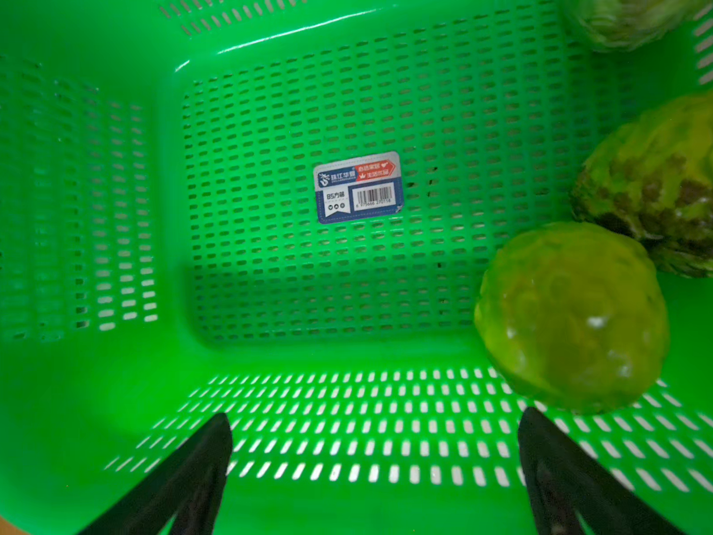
[request] In three-dimensional space, how far apart are the spot at pixel (535, 130) and the spot at pixel (406, 289)? I need it in inches.
[reply] approx 4.4 inches
[request] In three-dimensional space, how far apart are the spot at pixel (439, 353) and the spot at pixel (440, 401)? I need it in inches.
[reply] approx 1.1 inches
[request] In three-dimensional space, how far apart are the spot at pixel (366, 76) and the spot at pixel (440, 100)? I need it in inches.
[reply] approx 1.9 inches
[request] what is distance of the spot at pixel (542, 208) to the camera
I need it in inches.
[reply] Roughly 6.5 inches from the viewpoint.
[request] 5 inches: is the spot at pixel (406, 289) farther than that from the camera? (yes/no)
[reply] yes
[request] The spot at pixel (439, 353) — depth? I need it in inches.
[reply] 7.1 inches or so.
[request] closer one? the spot at pixel (366, 76) / the spot at pixel (440, 401)
[reply] The closer one is the spot at pixel (440, 401).
[request] Estimate the distance from the camera to the spot at pixel (440, 100). I need it in inches.
[reply] Somewhere near 7.0 inches.
